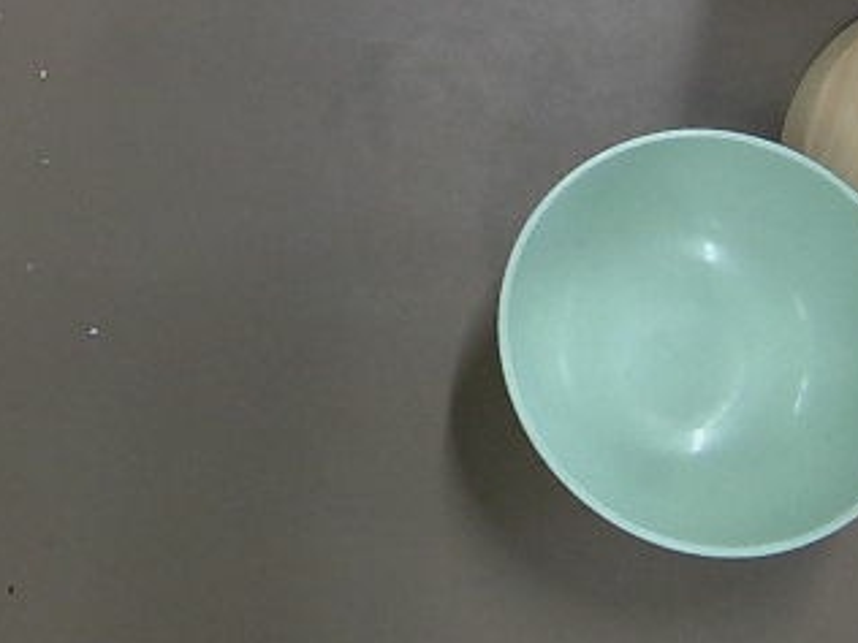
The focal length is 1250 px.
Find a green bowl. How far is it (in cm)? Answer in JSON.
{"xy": [718, 343], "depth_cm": 43.7}
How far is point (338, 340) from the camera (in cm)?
45.2
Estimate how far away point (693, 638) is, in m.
0.423
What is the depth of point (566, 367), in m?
0.430
